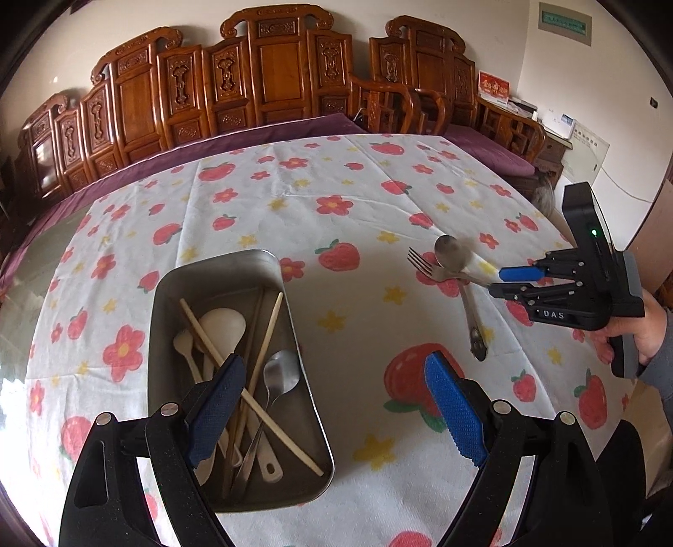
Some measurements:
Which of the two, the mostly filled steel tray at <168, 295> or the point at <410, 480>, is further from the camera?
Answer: the mostly filled steel tray at <168, 295>
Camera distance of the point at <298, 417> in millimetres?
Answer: 189 mm
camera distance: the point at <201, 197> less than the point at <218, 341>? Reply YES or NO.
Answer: NO
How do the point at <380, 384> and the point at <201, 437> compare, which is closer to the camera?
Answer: the point at <201, 437>
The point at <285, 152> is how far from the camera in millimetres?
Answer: 499 mm
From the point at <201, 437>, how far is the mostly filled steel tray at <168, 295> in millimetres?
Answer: 187 mm
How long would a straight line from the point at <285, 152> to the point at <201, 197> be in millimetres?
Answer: 213 mm
